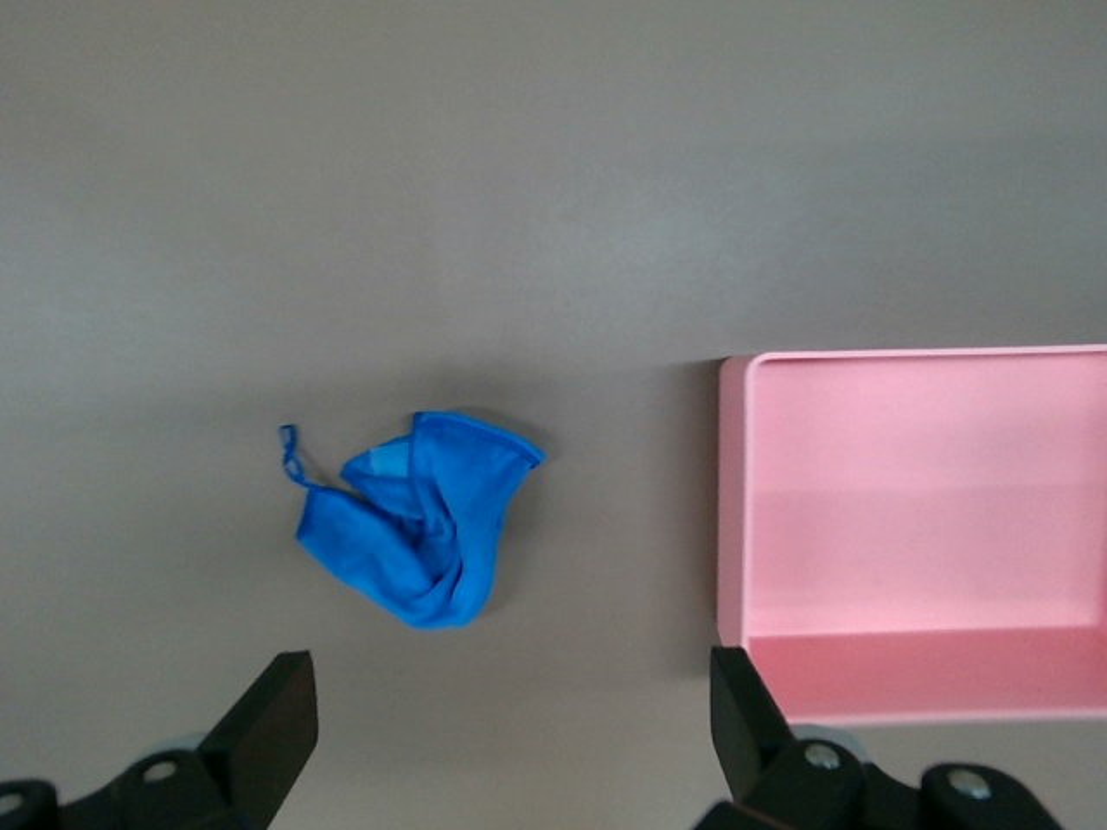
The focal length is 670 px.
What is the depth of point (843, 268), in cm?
47.7
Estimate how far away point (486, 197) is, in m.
0.468
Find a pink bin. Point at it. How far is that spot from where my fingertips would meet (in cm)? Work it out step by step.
Where the fingertips would meet: at (513, 661), depth ≈ 16.4 cm
Pink bin: at (912, 497), depth ≈ 50.5 cm
Forward = object depth − fingertip depth = 50.5 − 16.4 = 34.1 cm
Right of the fingertips ≈ 28.0 cm
Down from the fingertips ≈ 0.1 cm
Total distance = √(forward² + right² + down²) = √(34.1² + 28.0² + 0.1²) = 44.1 cm
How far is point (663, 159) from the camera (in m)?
0.464
